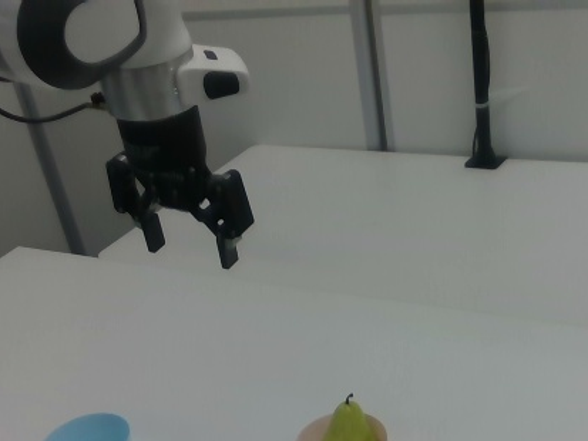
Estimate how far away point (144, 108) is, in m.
0.753
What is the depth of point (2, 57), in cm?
65.3
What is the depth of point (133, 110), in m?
0.754
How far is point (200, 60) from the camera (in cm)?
76.4
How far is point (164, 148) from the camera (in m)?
0.785
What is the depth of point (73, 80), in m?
0.664
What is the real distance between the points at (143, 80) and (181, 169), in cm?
9.4
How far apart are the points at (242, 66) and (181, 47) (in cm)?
5.9
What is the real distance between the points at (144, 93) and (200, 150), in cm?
8.3
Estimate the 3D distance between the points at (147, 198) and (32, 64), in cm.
22.2
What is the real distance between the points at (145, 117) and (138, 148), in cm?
3.8
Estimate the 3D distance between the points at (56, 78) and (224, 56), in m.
0.180
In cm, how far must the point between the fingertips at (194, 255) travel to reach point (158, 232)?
4.7
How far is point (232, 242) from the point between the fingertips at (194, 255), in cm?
6.0
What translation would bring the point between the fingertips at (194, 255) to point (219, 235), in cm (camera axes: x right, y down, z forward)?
3.6, -1.4, -5.4
